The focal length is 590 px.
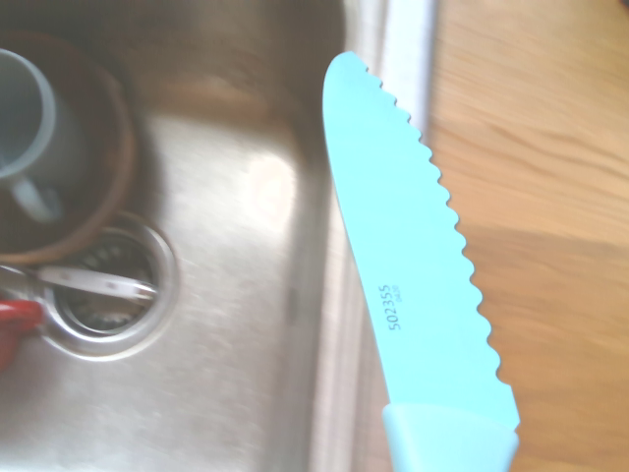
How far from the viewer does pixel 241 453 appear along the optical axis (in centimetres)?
45.2

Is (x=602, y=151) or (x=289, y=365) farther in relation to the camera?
(x=289, y=365)

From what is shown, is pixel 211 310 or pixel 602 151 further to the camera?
pixel 211 310

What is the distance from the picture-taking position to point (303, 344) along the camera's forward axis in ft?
1.523

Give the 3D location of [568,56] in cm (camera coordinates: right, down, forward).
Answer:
(12.5, -8.6, 29.7)

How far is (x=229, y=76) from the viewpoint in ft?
1.587

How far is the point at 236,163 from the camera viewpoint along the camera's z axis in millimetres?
493

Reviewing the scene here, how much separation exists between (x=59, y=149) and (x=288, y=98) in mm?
174

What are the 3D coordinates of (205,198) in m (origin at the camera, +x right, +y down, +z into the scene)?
(-0.090, -0.027, 0.489)

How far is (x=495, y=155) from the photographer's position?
28.7 cm

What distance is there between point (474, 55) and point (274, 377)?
0.924 ft

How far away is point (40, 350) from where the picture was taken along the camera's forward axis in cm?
47.0

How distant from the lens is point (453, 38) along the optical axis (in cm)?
29.8

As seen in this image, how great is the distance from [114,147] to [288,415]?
0.246m

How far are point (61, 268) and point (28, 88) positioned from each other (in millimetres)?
139

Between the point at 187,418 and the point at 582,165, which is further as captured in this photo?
the point at 187,418

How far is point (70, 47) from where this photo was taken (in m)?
0.454

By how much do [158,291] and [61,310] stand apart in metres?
0.079

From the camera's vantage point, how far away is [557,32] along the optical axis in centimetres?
29.9

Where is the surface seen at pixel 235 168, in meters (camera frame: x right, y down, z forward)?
(-0.066, -0.051, 0.492)

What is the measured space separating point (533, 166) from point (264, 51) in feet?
0.813
